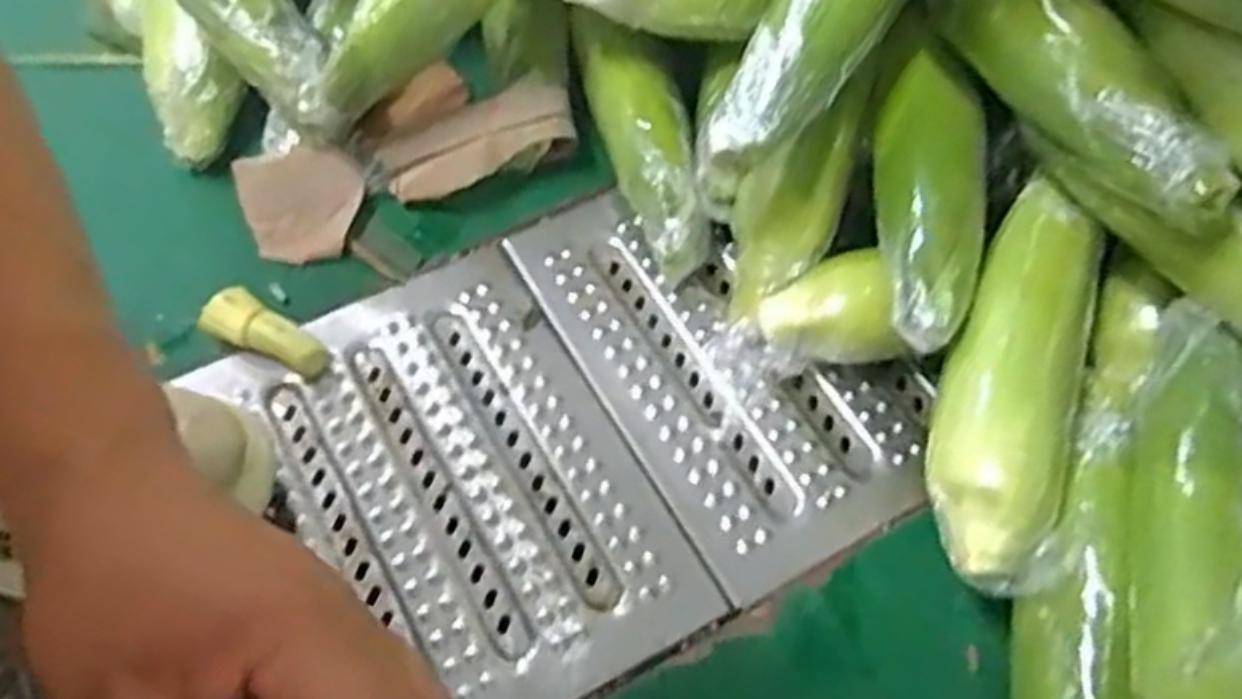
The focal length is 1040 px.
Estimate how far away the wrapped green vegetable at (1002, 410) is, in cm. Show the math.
Endpoints: (1046, 176), (978, 589)
Physical span ≈ 18.8 cm
Span in pixels = √((1046 − 978)² + (589 − 176)²) = 419 px
Depth = focal length × physical span ÷ span in pixels = 1040 × 18.8 ÷ 419 = 46.7 cm
